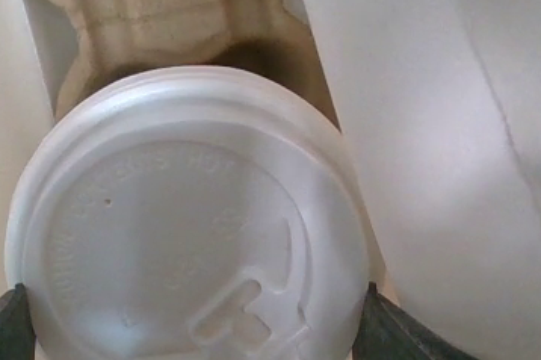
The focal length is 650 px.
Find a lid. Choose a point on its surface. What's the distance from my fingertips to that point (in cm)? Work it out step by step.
Where the fingertips would meet: at (196, 304), depth: about 14.9 cm
Lid: at (186, 229), depth: about 14.1 cm
Ahead = object depth - fingertip depth = 14.1 - 14.9 = -0.8 cm
Right of the fingertips: about -0.2 cm
Down from the fingertips: about -1.7 cm
Total distance = sqrt(ahead^2 + right^2 + down^2) = sqrt((-0.8)^2 + (-0.2)^2 + (-1.7)^2) = 1.9 cm
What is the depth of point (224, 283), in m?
0.145
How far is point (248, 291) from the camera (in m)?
0.145
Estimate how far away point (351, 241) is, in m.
0.137
